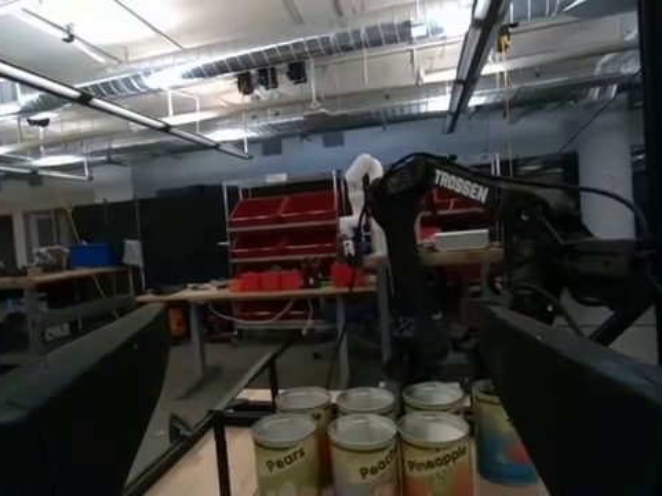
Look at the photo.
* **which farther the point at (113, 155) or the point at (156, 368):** point at (113, 155)
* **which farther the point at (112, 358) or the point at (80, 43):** point at (80, 43)
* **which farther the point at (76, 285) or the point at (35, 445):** point at (76, 285)
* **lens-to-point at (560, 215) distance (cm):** 53.5
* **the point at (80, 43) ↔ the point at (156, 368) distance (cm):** 441.0
